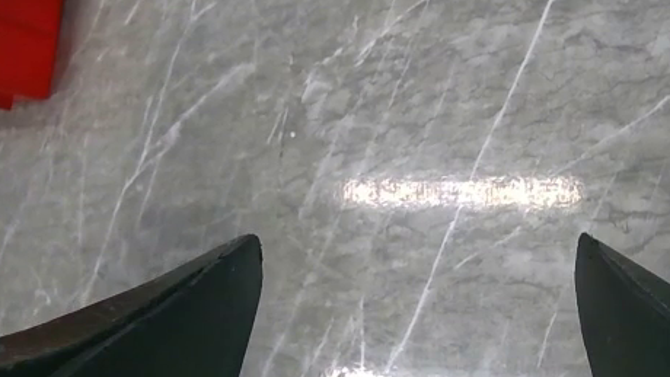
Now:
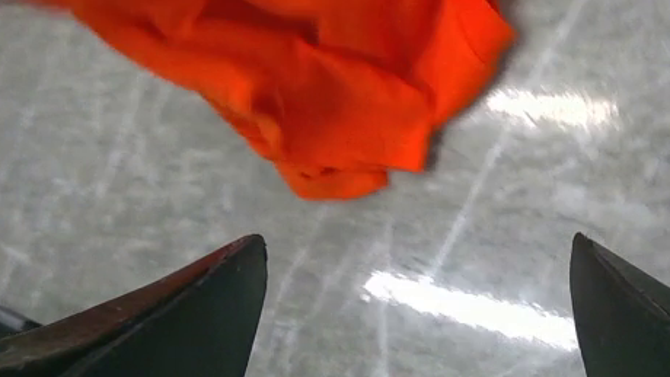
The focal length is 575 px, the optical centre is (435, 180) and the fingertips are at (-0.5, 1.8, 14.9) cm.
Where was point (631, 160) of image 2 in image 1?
[567, 225]
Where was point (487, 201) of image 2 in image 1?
[448, 272]
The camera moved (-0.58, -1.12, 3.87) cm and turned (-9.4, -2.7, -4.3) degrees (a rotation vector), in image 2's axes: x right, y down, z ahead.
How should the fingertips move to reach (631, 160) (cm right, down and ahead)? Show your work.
Match in image 1: (567, 225)
Lens distortion: small
Without the rotation = (567, 225) rotated by (9.4, 2.7, 4.3) degrees = (596, 141)
Shift in x = 596 - 631 = -35 px
Pixels from centre = 596 - 435 = 161 px
Depth = (focal length × move right - pixels from centre × move ahead) / shift = (575 × (-0.58) - 161 × 3.87) / (-35) = (-333.5 - 623.07) / (-35) = -956.57 / (-35) = 27.3 cm
Right of the camera = (x - centre x) × depth / focal length = (631 - 435) × 27.3 / 575 = 9.3 cm
Down from the camera = (y - centre y) × depth / focal length = (160 - 180) × 27.3 / 575 = -0.9 cm
Offset = (right, down, depth) - fingertips = (9.3, -0.9, 27.3) - (-0.5, 1.8, 14.9) = (9.8, -2.7, 12.4) cm
Between the fingers? no
